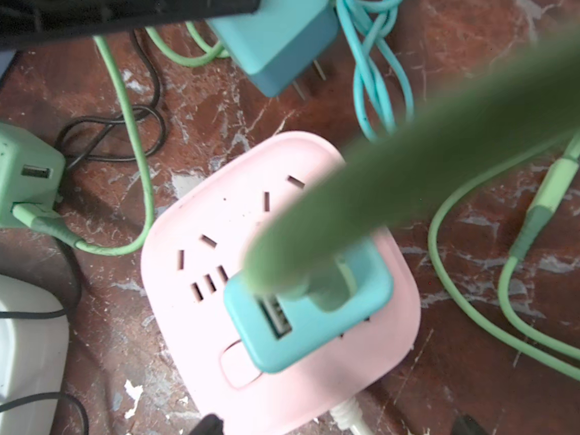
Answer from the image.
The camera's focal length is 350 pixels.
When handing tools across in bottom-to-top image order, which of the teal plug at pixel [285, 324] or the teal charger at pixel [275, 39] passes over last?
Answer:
the teal charger
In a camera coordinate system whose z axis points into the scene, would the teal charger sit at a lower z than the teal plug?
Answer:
no
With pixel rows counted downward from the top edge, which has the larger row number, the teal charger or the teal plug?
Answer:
the teal plug
